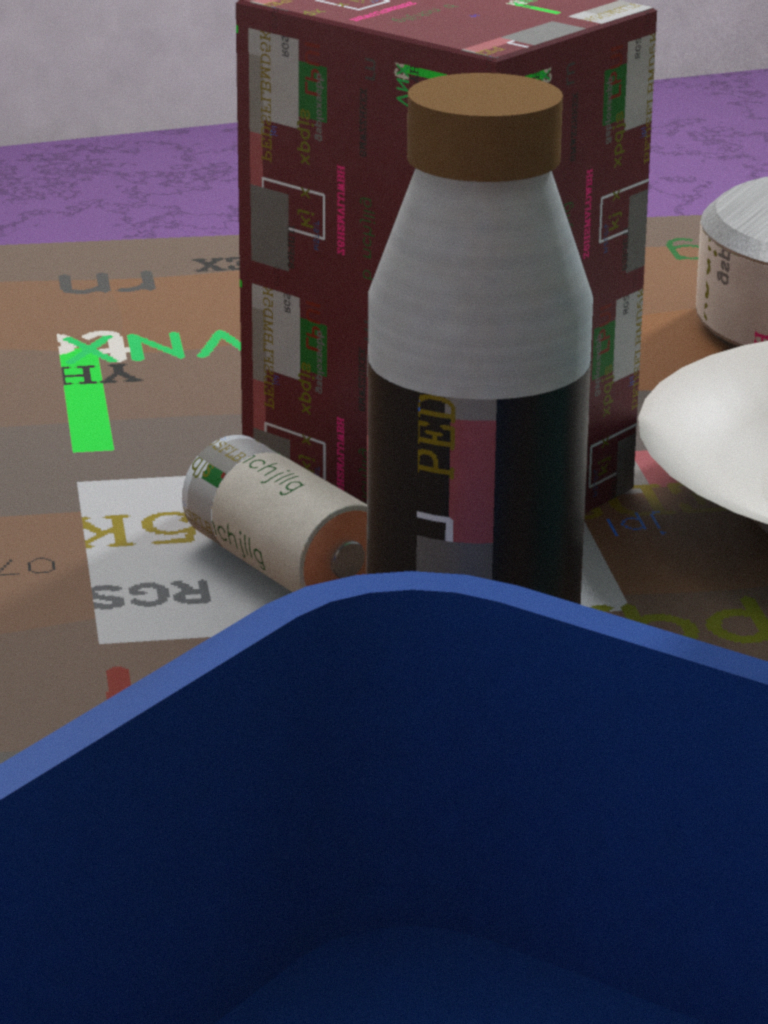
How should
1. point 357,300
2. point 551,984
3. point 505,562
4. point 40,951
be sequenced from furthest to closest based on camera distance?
point 357,300 > point 505,562 > point 551,984 > point 40,951

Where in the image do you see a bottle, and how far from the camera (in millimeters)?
(480, 347), 534 millimeters

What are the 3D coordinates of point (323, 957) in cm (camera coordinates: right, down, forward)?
(-1.1, 8.1, 50.0)

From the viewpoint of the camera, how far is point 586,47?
2.061 feet

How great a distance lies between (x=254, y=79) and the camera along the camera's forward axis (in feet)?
2.144

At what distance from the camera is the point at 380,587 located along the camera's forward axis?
1.581ft

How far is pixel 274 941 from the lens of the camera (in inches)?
19.34

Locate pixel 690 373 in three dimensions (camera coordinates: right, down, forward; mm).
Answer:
(79, -36, 716)

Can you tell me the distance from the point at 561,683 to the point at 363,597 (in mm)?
37

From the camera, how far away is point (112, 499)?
690 millimetres

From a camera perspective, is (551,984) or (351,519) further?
(351,519)

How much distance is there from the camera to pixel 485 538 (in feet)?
1.807

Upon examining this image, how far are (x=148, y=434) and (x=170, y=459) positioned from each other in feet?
0.058

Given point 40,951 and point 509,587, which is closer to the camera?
point 40,951

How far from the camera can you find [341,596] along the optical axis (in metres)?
0.478

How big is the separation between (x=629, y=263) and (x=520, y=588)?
0.202 meters

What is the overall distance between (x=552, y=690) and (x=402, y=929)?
0.202ft

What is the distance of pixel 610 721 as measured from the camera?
1.548ft
